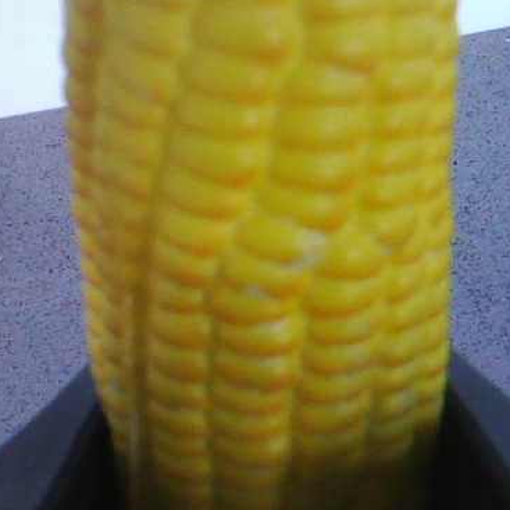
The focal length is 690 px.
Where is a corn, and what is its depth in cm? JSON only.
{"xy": [260, 49], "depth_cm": 6.9}
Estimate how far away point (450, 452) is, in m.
0.091
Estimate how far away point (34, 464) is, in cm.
7.9
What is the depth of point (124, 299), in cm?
8.3
